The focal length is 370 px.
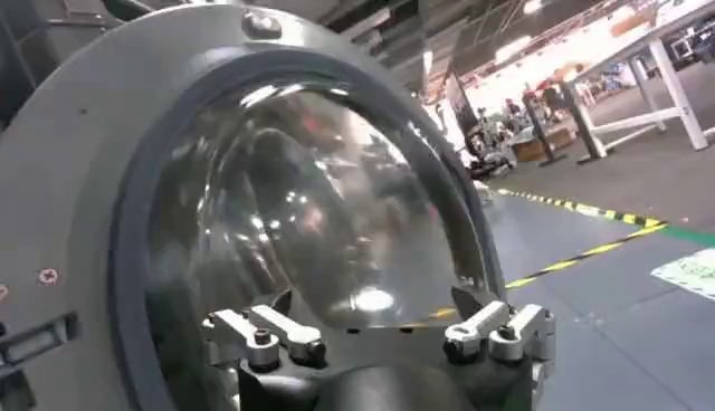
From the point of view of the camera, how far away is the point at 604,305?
1145mm

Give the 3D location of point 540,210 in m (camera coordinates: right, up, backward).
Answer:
(1.363, -0.002, -2.759)

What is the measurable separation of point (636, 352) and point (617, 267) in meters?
0.550

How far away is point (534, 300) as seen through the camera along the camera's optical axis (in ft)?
4.636

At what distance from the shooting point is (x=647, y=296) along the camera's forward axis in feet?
3.548

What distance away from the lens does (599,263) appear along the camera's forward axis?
1.445 metres

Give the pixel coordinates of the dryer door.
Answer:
(301,190)

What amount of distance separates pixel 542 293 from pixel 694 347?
2.061ft

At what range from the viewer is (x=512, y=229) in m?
2.650

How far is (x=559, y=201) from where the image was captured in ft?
9.019

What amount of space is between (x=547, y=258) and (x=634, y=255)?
41.8cm

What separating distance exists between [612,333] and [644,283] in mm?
278

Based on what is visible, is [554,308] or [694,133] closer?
[554,308]

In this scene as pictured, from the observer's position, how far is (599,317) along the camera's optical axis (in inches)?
43.18

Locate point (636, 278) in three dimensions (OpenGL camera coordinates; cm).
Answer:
(91.6, -22.5, -120.6)

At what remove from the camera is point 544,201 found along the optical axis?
117.14 inches

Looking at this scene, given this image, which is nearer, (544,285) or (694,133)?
(544,285)

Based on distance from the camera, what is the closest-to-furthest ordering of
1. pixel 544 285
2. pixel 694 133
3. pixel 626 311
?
pixel 626 311 < pixel 544 285 < pixel 694 133
